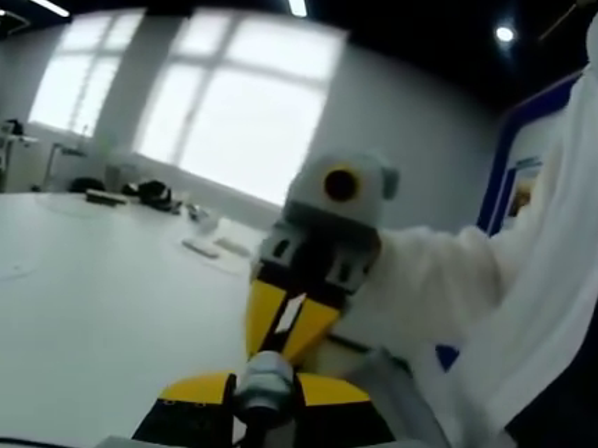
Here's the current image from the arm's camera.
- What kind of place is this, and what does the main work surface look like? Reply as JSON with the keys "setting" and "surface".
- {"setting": "indoor room with large bright windows", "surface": "wide white tabletop"}
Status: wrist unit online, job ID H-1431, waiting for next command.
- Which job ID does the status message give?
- H-1431
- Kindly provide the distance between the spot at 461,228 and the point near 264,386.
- Roughly 2.61 m
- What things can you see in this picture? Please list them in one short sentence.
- There are yellow and black gripper fingers, a small silvery-grey piece, a second gripper-like device, a white table with some clutter, white fabric and bright windows.
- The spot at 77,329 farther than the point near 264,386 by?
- Roughly 0.30 m
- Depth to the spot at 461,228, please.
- Roughly 2.28 m
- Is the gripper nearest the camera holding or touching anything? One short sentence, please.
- It seems to have a small, silvery-grey, nut-like piece between its yellow and black fingertips.
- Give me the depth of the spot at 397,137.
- Roughly 2.30 m
